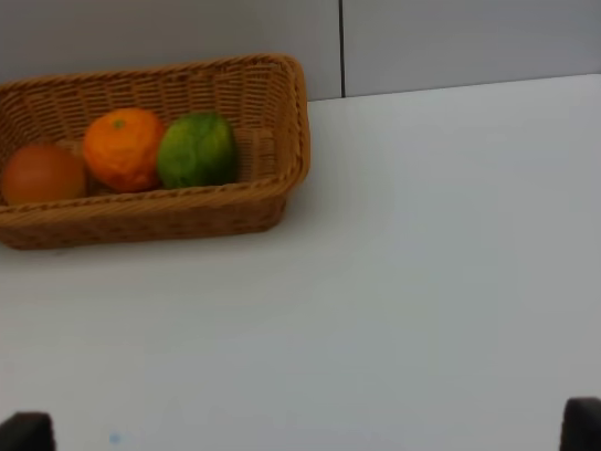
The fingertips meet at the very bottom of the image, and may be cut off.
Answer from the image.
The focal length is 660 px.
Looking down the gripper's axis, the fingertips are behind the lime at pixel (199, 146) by 41.9 cm.
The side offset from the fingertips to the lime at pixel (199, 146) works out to 7.0 cm left.
